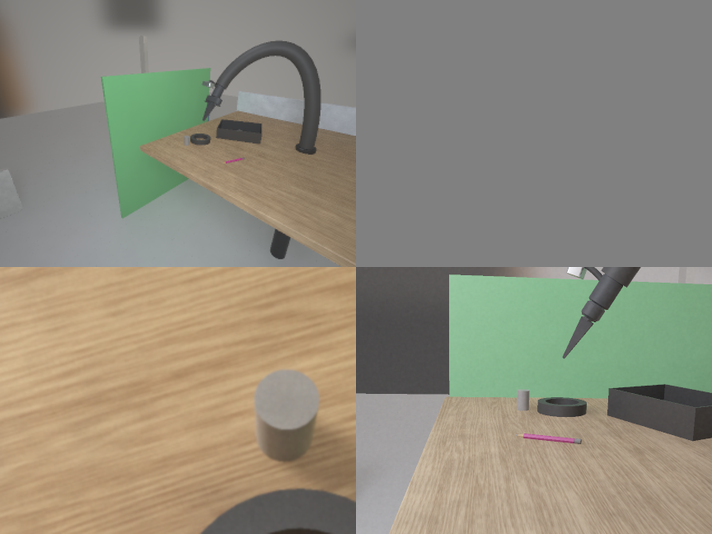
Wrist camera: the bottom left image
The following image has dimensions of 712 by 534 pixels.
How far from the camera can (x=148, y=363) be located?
33.6 cm

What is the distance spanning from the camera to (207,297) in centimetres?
34.7

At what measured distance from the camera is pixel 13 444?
328mm

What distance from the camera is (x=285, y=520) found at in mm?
270

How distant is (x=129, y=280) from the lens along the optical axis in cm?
35.7
